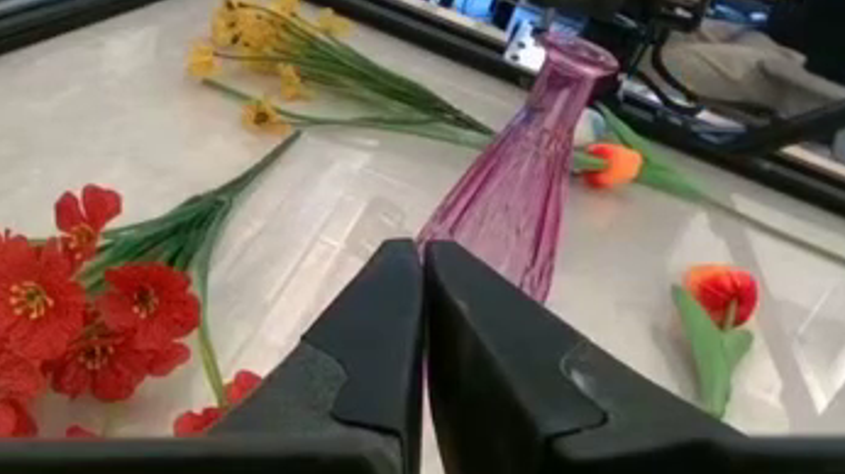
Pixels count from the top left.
How far in front of the tool tip does the blossom at (147, 306) sit along the gripper's pointing direction, ignoring sideways offset? Roughly is fine. Tell me briefly.
147 millimeters along the approach axis.
Should the jaws be shifted right to match up with the blossom at (147, 306)? True or false?
False
From the end effector's own viewpoint, up or down to point at the blossom at (147, 306)? Answer in a sentence.
Move the hand down.
